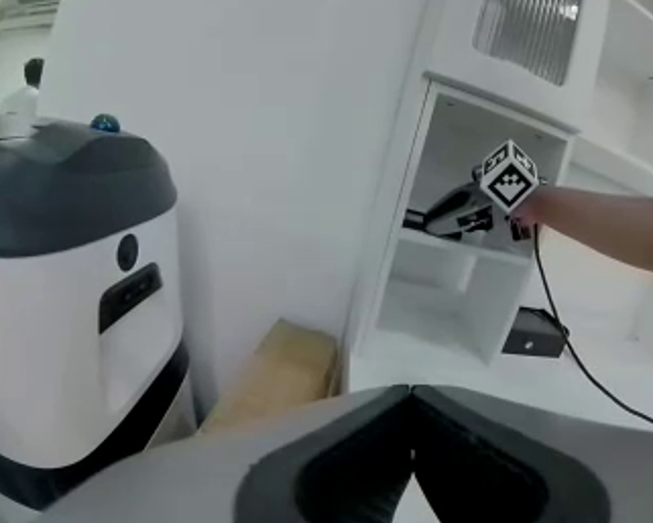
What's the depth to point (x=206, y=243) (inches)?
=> Roughly 31.7 in.
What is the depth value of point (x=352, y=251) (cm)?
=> Roughly 73.2 cm.
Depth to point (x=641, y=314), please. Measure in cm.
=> Roughly 66.6 cm.
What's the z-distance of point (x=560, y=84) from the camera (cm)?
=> Roughly 34.6 cm.
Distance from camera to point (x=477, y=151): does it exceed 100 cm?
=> No.
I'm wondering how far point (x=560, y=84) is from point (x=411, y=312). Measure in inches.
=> Roughly 23.0 in.
